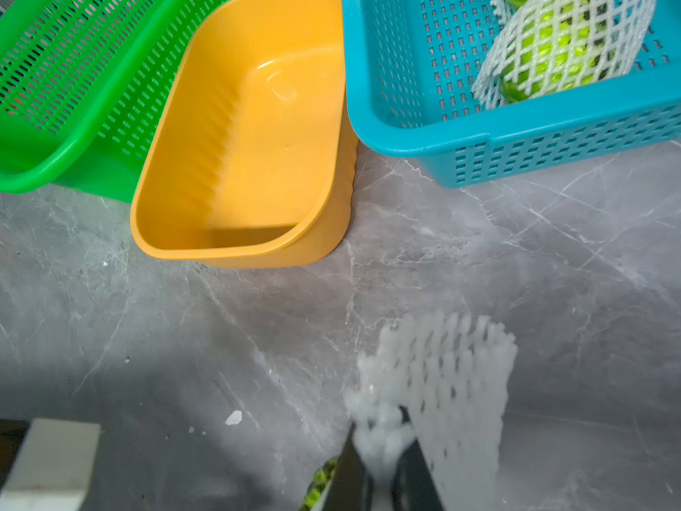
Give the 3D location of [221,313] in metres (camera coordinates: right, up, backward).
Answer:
(-0.095, -0.043, -0.282)

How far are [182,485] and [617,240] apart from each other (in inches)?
12.98

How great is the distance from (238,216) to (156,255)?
8.4cm

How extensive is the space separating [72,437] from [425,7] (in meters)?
0.377

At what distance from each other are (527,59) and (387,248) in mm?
142

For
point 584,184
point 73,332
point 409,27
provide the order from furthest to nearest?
point 73,332
point 409,27
point 584,184

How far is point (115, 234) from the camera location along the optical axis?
1.189 feet

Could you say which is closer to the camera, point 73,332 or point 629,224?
point 629,224

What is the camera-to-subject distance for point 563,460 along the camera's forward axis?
0.170 m

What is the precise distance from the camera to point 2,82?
0.397 meters

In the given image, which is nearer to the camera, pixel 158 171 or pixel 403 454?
pixel 403 454

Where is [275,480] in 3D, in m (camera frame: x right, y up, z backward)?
(-0.040, -0.135, -0.225)

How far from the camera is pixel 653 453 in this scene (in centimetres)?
15.7

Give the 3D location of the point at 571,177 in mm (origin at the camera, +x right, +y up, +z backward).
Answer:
(162, 51, -211)

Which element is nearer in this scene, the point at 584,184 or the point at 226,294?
the point at 584,184

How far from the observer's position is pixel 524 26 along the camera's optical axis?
176 millimetres

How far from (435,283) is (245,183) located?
19.8cm

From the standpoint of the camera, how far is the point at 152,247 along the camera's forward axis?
0.791ft

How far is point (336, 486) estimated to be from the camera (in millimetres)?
68

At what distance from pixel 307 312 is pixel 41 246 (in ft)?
1.129

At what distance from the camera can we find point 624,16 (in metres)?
0.160

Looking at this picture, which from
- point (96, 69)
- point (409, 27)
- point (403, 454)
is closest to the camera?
point (403, 454)

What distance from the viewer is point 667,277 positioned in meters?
0.175
